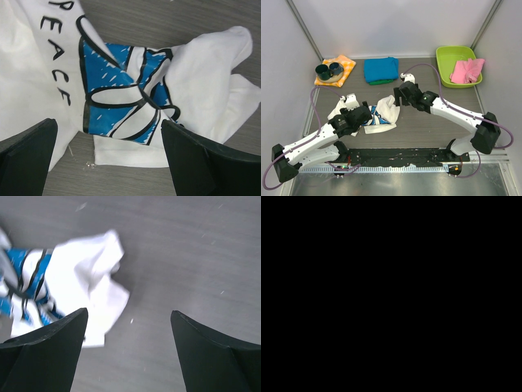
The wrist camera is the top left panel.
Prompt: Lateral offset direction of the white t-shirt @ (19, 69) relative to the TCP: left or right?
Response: Left

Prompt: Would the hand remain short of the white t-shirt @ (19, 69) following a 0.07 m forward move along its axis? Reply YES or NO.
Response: YES

